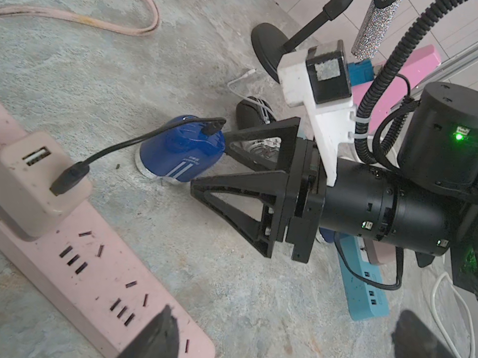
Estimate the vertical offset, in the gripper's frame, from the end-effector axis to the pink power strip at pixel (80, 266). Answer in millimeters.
The gripper should go 76 mm down.
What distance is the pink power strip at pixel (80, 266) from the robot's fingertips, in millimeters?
Estimated at 175 mm.
